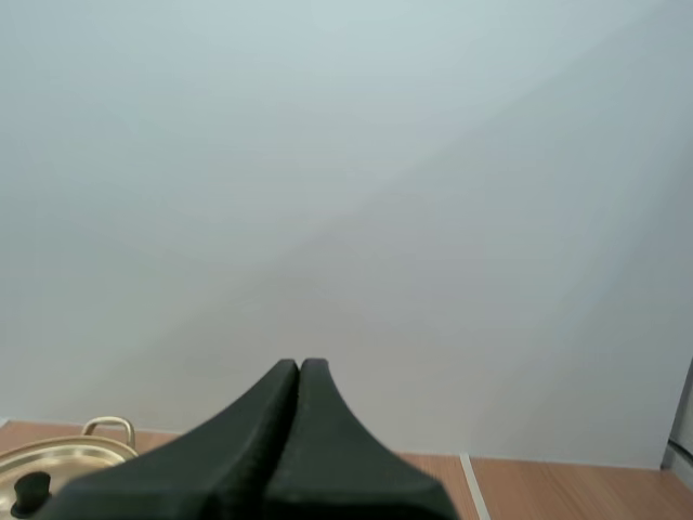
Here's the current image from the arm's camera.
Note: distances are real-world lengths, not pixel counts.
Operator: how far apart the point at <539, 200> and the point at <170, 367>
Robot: 490 millimeters
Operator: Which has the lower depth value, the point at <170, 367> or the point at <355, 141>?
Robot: The point at <355, 141>
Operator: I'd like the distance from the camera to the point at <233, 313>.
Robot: 512 millimeters
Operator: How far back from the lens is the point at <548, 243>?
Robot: 478 millimeters
